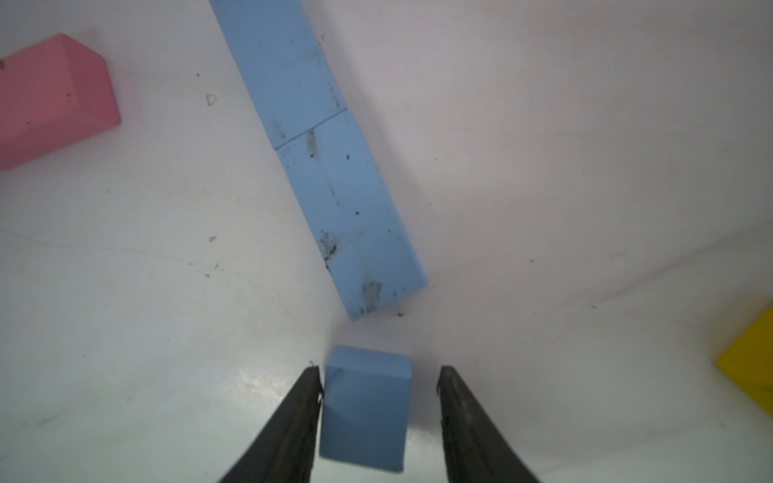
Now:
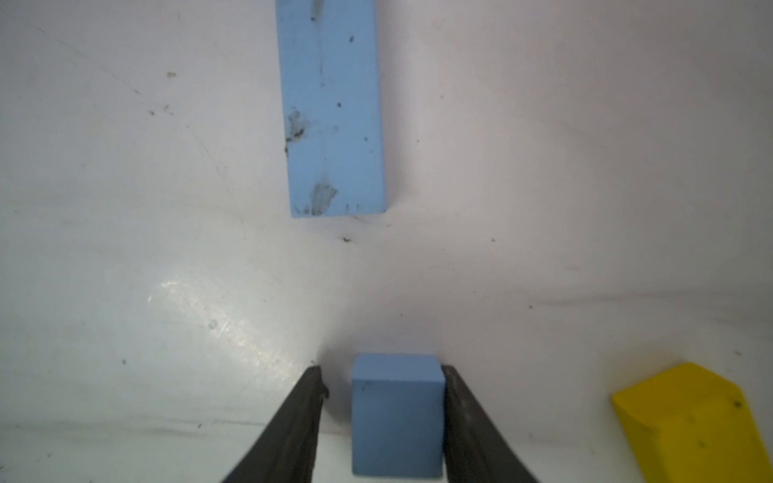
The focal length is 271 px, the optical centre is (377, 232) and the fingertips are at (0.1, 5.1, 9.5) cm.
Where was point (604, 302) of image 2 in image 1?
[665, 273]
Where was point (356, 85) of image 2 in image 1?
[365, 192]
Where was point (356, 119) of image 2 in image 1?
[376, 218]
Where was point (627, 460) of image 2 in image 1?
[764, 420]
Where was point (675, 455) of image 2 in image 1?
out of view
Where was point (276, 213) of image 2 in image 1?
[334, 317]
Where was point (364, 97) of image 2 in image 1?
[375, 198]
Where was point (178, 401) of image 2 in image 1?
out of view
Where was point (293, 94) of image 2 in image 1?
[317, 220]
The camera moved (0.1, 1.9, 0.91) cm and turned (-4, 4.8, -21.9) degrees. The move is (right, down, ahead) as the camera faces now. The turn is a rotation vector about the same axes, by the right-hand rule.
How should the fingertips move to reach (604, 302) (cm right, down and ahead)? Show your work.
Match in image 1: (665, 273)
Lens distortion: small
With the camera's turn undone = (665, 273) rotated by (4, -4.8, 21.9) degrees = (588, 342)
Parallax in y = 342 - 302 = 40 px
Pixels from centre = 342 - 232 = 110 px
Depth = (focal length * move down - pixels from centre * move ahead) / parallax = (271 * 1.9 - 110 * 0.91) / 40 = (514.9 - 100.1) / 40 = 414.8 / 40 = 10.4 cm
Right of the camera ~ 8.7 cm
Down from the camera ~ 2.5 cm
Offset = (right, down, depth) - fingertips = (8.7, 2.5, 10.4) - (0.1, 5.1, 9.5) = (8.6, -2.6, 0.9) cm
Would the fingertips close on that exact spot? no
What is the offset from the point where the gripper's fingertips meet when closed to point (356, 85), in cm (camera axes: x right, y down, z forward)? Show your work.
Match in image 1: (365, 192)
Lens distortion: small, but non-square pixels can throw off triangulation
Depth by eye ~ 7.8 cm
Right of the camera ~ -0.6 cm
Down from the camera ~ -4.0 cm
Offset = (right, down, depth) - fingertips = (-0.6, -4.0, 7.8) - (0.1, 5.1, 9.5) = (-0.7, -9.1, -1.7) cm
Would the fingertips close on that exact spot? no
